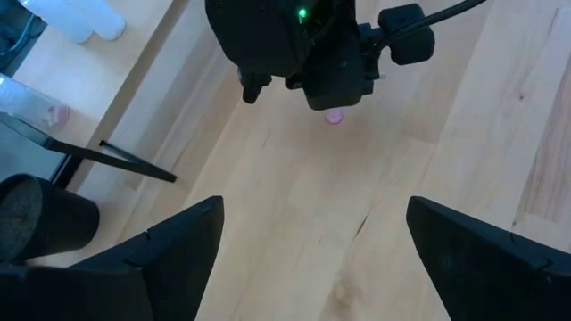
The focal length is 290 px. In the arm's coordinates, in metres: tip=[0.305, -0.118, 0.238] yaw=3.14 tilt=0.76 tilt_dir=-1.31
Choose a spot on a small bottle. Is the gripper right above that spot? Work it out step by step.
Small bottle: at (27, 103)
Going straight down, the gripper lands at: (348, 256)
Gap right in the picture ≈ -0.304 m
Gap up in the picture ≈ 0.143 m
Picture right, in the arm's axes = (cos(yaw), sin(yaw)) = (cos(3.14), sin(3.14)) = (-1.000, 0.002)
Picture up, in the arm's axes = (-sin(yaw), cos(yaw)) = (-0.002, -1.000)
Move = gap right × picture right + gap up × picture up = -0.304 × (-1.000, 0.002) + 0.143 × (-0.002, -1.000) = (0.304, -0.144) m
New position = tip + move = (0.305, -0.118) + (0.304, -0.144) = (0.609, -0.262) m
Distance to move = √(0.304² + (-0.144)²) = 0.336 m
Lined up (within 0.02 m)? 0.336 ≥ 0.02, so no
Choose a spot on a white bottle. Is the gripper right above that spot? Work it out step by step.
White bottle: at (64, 23)
Going straight down, the gripper lands at: (348, 256)
Gap right in the picture ≈ -0.292 m
Gap up in the picture ≈ 0.249 m
Picture right, in the arm's axes = (cos(yaw), sin(yaw)) = (cos(3.14), sin(3.14)) = (-1.000, 0.002)
Picture up, in the arm's axes = (-sin(yaw), cos(yaw)) = (-0.002, -1.000)
Move = gap right × picture right + gap up × picture up = -0.292 × (-1.000, 0.002) + 0.249 × (-0.002, -1.000) = (0.292, -0.250) m
New position = tip + move = (0.305, -0.118) + (0.292, -0.250) = (0.597, -0.368) m
Distance to move = √(0.292² + (-0.250)²) = 0.384 m
Lined up (within 0.02 m)? 0.384 ≥ 0.02, so no
